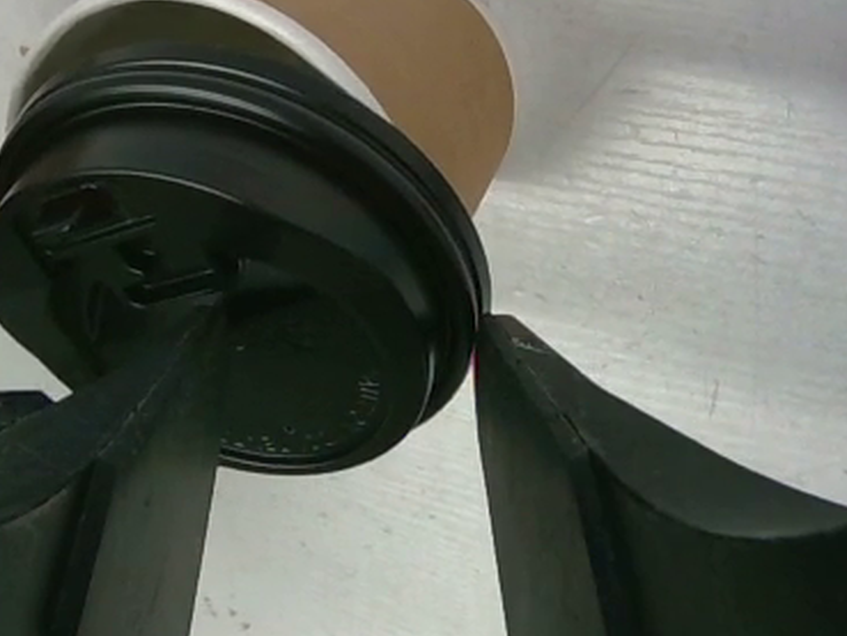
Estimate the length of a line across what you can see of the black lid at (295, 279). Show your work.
True size ~ 8.0 cm
Edge pixels: (7, 138), (466, 364)
Size in pixels = sqrt((466 - 7)**2 + (364 - 138)**2) = 512 px
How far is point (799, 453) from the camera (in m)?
0.225
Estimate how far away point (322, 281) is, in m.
0.130
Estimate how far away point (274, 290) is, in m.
0.135
